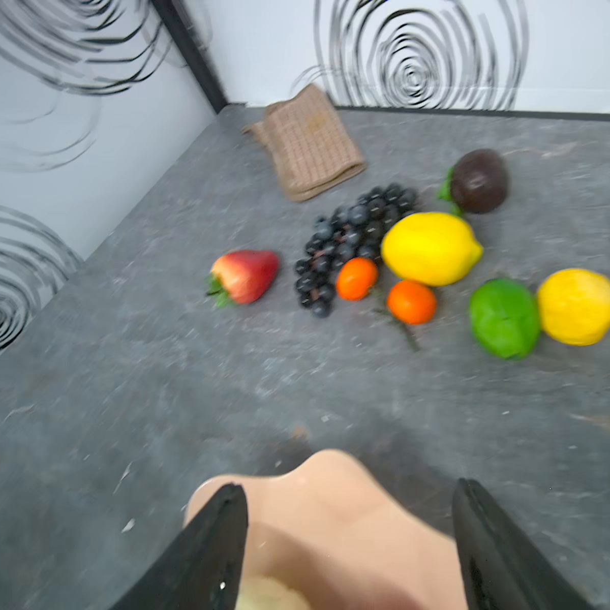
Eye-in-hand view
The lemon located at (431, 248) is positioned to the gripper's right.
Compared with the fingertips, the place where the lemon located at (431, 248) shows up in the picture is higher.
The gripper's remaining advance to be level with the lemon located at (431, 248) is 22.8 cm.
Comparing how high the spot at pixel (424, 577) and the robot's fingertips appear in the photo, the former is lower.
